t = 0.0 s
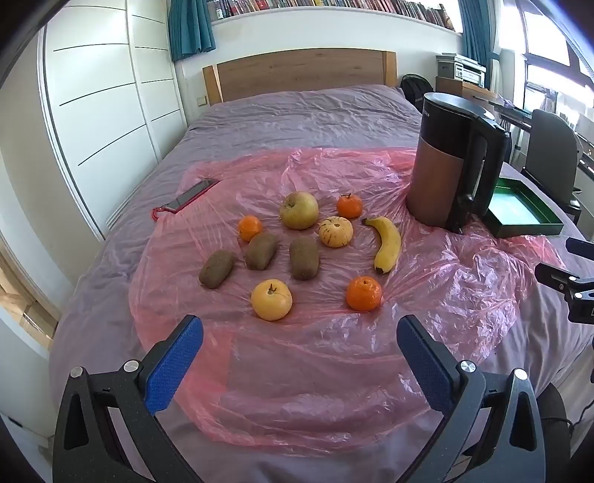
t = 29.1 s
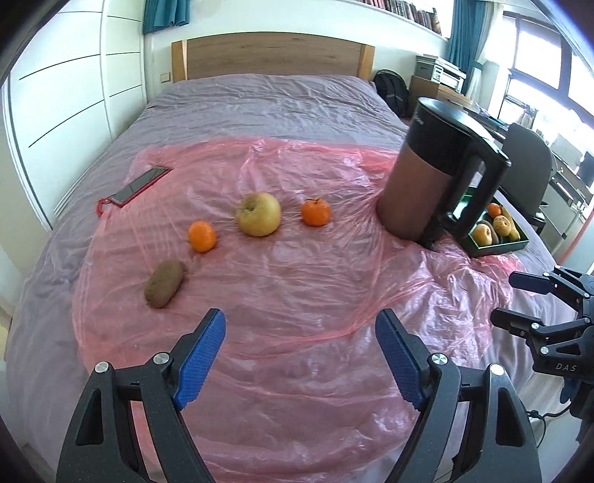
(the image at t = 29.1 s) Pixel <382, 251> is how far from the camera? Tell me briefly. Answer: In camera coordinates, pixel <382, 251> has a depth of 335 mm.
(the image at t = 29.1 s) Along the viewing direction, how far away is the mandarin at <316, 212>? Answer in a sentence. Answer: Measured from the camera, the mandarin at <316, 212> is 352 mm away.
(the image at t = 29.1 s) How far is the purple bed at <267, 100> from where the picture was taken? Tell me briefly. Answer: The depth of the purple bed at <267, 100> is 933 mm.
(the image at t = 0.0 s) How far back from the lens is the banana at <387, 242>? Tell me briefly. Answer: The banana at <387, 242> sits 326 mm from the camera.
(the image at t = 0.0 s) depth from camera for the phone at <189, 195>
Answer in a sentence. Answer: The range from the camera to the phone at <189, 195> is 553 mm.
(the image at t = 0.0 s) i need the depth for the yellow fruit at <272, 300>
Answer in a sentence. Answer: The distance between the camera and the yellow fruit at <272, 300> comes out to 269 mm.
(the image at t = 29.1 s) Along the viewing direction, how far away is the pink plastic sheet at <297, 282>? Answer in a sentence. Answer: The pink plastic sheet at <297, 282> sits 284 mm from the camera.
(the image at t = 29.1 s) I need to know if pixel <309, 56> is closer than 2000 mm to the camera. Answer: yes
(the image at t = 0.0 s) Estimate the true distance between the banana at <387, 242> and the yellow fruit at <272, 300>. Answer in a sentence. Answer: The distance of the banana at <387, 242> from the yellow fruit at <272, 300> is about 188 mm.
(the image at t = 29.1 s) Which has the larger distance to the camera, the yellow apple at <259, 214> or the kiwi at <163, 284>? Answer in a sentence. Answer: Of the yellow apple at <259, 214> and the kiwi at <163, 284>, the more distant from the viewpoint is the yellow apple.
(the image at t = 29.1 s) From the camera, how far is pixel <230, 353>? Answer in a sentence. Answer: Relative to the camera, pixel <230, 353> sits at a depth of 213 mm.
